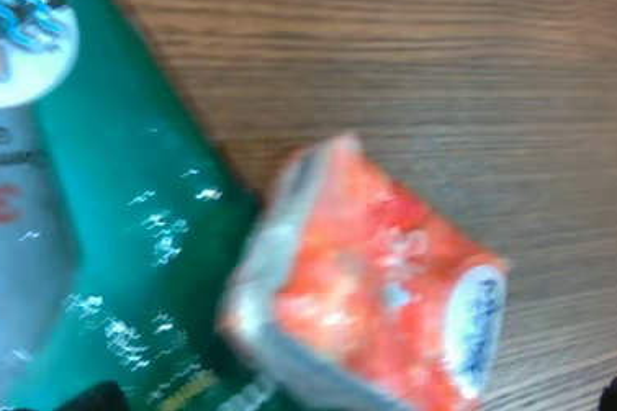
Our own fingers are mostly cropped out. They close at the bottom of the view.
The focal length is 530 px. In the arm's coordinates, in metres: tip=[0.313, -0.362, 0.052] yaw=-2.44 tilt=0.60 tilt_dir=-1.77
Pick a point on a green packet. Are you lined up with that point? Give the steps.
Green packet: pixel (89, 334)
Going straight down, the gripper lands at: (311, 364)
Gap right in the picture ≈ -0.043 m
Gap up in the picture ≈ 0.006 m
Picture right, in the arm's axes = (cos(yaw), sin(yaw)) = (cos(-2.44), sin(-2.44)) = (-0.764, -0.645)
Picture up, in the arm's axes = (-sin(yaw), cos(yaw)) = (0.645, -0.764)
Move = gap right × picture right + gap up × picture up = -0.043 × (-0.764, -0.645) + 0.006 × (0.645, -0.764) = (0.037, 0.023) m
Target = tip + move = (0.313, -0.362) + (0.037, 0.023) = (0.350, -0.339) m
Distance to move = √(0.037² + 0.023²) = 0.044 m
Lined up (within 0.02 m)? 0.044 ≥ 0.02, so no
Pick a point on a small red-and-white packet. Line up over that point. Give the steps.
Small red-and-white packet: pixel (370, 315)
Going straight down, the gripper lands at: (311, 364)
Gap right in the picture ≈ 0.016 m
Gap up in the picture ≈ 0.009 m
Picture right, in the arm's axes = (cos(yaw), sin(yaw)) = (cos(-2.44), sin(-2.44)) = (-0.764, -0.645)
Picture up, in the arm's axes = (-sin(yaw), cos(yaw)) = (0.645, -0.764)
Move = gap right × picture right + gap up × picture up = 0.016 × (-0.764, -0.645) + 0.009 × (0.645, -0.764) = (-0.006, -0.017) m
Target = tip + move = (0.313, -0.362) + (-0.006, -0.017) = (0.307, -0.379) m
Distance to move = √((-0.006)² + (-0.017)²) = 0.018 m
Already lined up (within 0.02 m)? 0.018 < 0.02, so yes
